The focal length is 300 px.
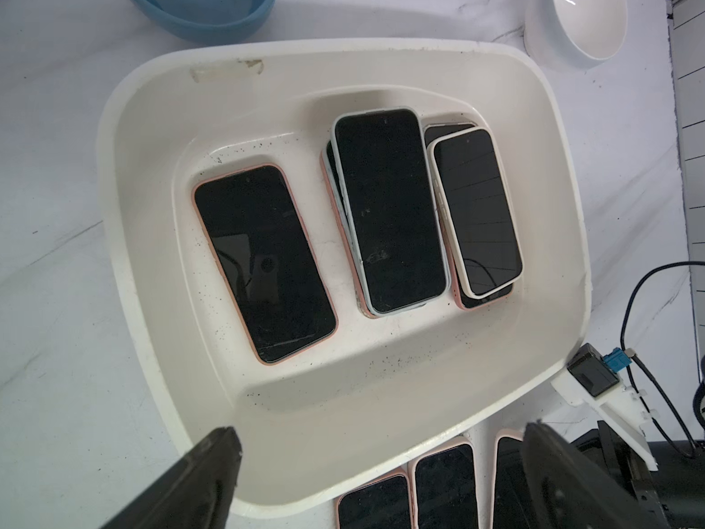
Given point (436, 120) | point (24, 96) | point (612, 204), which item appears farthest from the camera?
point (612, 204)

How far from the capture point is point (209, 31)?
225 mm

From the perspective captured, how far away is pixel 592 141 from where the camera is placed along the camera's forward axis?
0.397 m

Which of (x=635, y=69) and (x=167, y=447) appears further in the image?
(x=635, y=69)

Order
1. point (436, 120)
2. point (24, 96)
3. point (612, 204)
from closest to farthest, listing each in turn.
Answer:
point (24, 96)
point (436, 120)
point (612, 204)

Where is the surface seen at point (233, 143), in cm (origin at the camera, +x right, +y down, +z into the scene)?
(-9.8, -9.4, 25.7)

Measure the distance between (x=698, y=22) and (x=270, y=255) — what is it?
2.420 ft

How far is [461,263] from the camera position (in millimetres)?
298

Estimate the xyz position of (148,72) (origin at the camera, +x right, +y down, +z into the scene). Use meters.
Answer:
(-0.110, -0.097, 0.169)

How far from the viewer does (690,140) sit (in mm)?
475

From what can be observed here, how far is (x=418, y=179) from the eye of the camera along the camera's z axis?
0.837 feet

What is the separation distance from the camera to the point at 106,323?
234 millimetres

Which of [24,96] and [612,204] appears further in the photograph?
[612,204]

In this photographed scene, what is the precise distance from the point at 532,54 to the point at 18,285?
518 mm

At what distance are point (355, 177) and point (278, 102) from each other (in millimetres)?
81

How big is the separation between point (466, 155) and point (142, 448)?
14.36 inches

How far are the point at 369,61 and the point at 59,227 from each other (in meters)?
0.249

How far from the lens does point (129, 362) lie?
23.8 cm

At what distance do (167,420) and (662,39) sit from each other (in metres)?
0.774

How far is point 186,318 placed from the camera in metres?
0.231

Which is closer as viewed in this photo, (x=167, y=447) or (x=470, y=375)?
(x=167, y=447)

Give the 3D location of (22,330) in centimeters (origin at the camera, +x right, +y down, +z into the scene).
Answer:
(-22.6, 4.2, 22.0)

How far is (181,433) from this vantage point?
17.4cm
